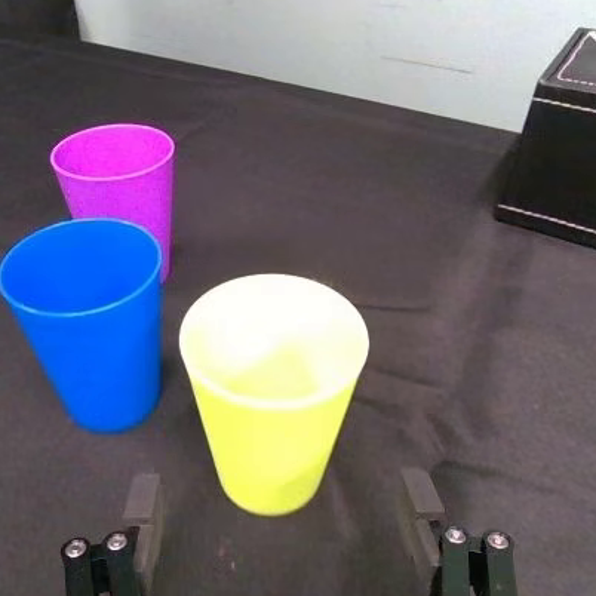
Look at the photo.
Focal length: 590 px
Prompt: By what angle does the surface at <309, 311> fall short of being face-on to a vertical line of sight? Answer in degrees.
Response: 81

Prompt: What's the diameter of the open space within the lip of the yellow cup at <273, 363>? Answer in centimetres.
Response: 5.7

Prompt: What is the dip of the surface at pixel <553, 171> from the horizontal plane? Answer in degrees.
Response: 89

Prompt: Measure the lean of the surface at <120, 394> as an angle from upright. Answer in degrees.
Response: 7

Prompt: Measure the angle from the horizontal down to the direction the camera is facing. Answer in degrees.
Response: 41

